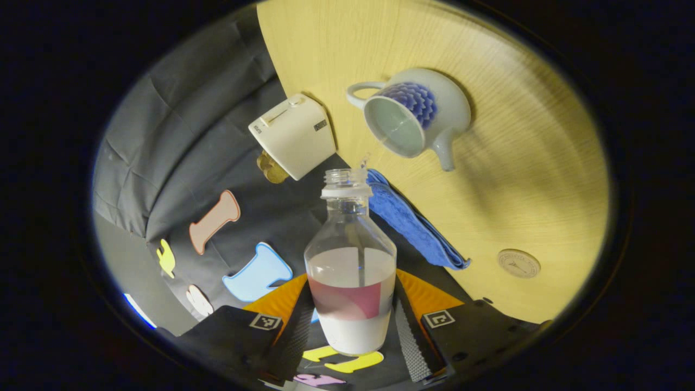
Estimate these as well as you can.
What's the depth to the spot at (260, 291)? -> 46.9cm.
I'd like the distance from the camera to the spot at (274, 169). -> 41.1cm.
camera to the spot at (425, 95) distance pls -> 9.8cm.
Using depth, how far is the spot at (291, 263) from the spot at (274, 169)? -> 33.1cm.
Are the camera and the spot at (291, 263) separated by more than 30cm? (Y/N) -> Y.
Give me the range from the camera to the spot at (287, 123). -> 30.8cm.
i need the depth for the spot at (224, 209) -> 53.3cm.
